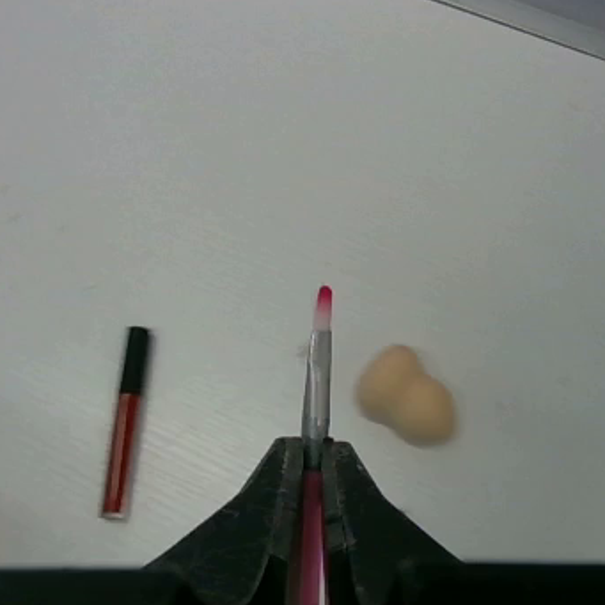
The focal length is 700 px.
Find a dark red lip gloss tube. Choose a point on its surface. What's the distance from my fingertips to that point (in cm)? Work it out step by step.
Where the fingertips would meet: pixel (311, 455), depth ≈ 14.9 cm
Dark red lip gloss tube: pixel (114, 510), depth ≈ 35.5 cm
Ahead = object depth − fingertip depth = 35.5 − 14.9 = 20.6 cm
Right of the fingertips ≈ -10.0 cm
Down from the fingertips ≈ 5.7 cm
Distance = √(ahead² + right² + down²) = √(20.6² + (-10.0)² + 5.7²) = 23.6 cm
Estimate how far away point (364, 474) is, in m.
0.12
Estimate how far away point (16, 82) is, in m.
0.44
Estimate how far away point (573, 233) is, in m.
0.41
